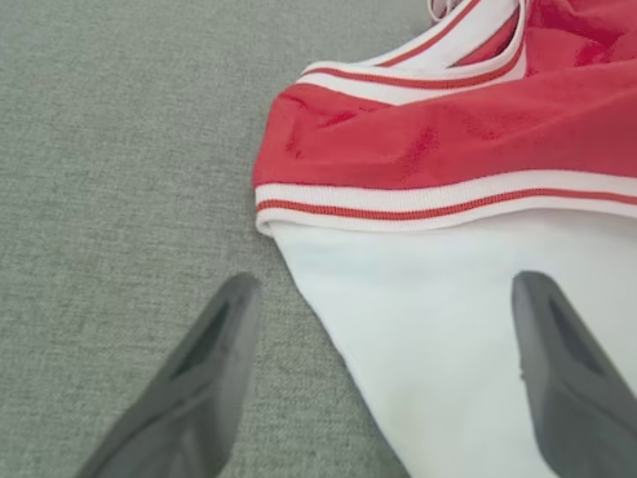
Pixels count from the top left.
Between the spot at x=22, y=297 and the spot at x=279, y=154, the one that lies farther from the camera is the spot at x=279, y=154.
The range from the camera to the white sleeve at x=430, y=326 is 0.177 m.
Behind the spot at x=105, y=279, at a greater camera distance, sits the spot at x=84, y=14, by 0.110 m.
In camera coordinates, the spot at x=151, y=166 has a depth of 0.218 m.
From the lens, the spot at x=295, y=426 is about 0.160 m away.
